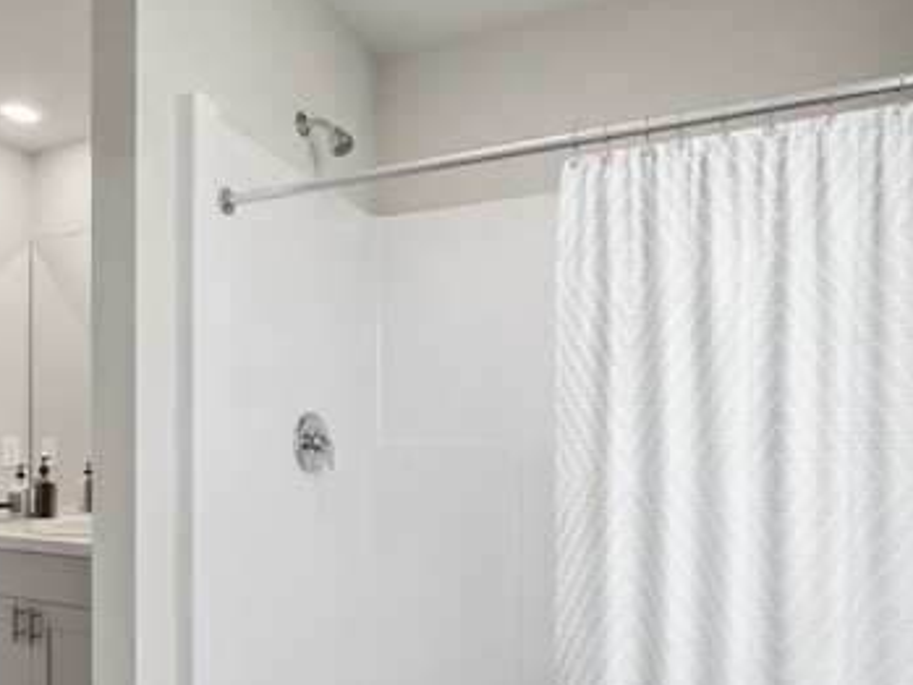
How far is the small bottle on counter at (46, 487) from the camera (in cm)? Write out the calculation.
Edges: (45, 456), (44, 518)
Actual span ≈ 24.7 cm
Span in the image = √((45 - 44)² + (518 - 456)²) = 62 px
Focal length ≈ 720 px
Distance from the camera = focal length × actual span / span in the image = 720 × 24.7 / 62 = 286.8 cm
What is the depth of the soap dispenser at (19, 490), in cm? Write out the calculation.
Edges: (18, 465), (21, 517)
Actual span ≈ 21.2 cm
Span in the image = √((21 - 18)² + (517 - 465)²) = 52 px
Distance from the camera = focal length × actual span / span in the image = 720 × 21.2 / 52 = 293.5 cm
